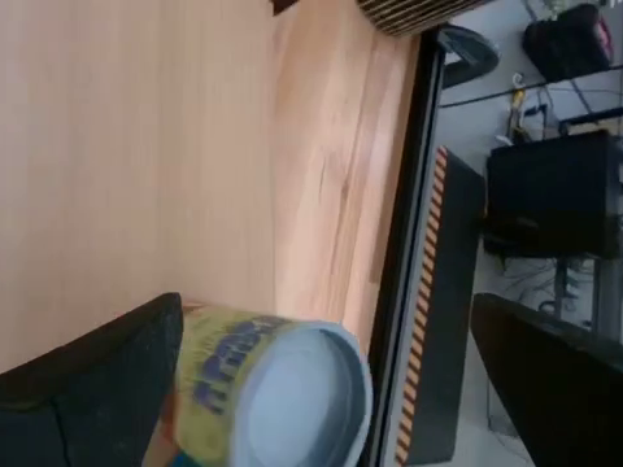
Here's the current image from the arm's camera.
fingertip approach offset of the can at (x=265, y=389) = 0.015 m
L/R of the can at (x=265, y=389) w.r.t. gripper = left
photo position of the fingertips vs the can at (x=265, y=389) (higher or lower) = higher
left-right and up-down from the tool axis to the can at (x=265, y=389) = left 0.020 m, then down 0.040 m
